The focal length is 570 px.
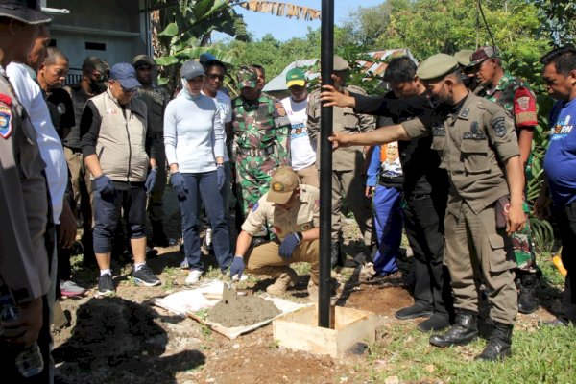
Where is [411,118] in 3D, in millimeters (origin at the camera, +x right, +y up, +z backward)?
(910, 542, -4223)

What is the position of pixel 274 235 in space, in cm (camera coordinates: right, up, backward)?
(-13, -41, -533)

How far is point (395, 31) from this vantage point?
140ft

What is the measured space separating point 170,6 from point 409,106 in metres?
9.23

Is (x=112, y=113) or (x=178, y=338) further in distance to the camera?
(x=112, y=113)

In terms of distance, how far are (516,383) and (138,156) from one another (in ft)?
12.5

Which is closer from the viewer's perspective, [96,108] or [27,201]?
[27,201]

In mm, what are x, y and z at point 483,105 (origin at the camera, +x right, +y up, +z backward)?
(1270, 565, -3719)

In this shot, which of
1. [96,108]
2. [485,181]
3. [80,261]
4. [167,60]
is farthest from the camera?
[167,60]

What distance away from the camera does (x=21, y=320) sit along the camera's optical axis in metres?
2.02

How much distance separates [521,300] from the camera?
4.80 meters

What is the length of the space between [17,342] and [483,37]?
25.7 meters

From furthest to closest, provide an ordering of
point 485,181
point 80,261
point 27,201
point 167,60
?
point 167,60 > point 80,261 > point 485,181 > point 27,201

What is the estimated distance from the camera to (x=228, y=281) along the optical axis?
5.74m

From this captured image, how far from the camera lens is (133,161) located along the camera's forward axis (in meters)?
5.46

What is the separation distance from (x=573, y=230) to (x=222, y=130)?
344 cm

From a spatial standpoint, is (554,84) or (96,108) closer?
(554,84)

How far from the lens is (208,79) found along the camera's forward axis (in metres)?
6.08

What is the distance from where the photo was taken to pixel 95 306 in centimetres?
441

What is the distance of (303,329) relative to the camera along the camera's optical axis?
12.9ft

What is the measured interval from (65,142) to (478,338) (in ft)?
13.9

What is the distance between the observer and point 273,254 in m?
5.11

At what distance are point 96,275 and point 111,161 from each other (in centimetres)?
132
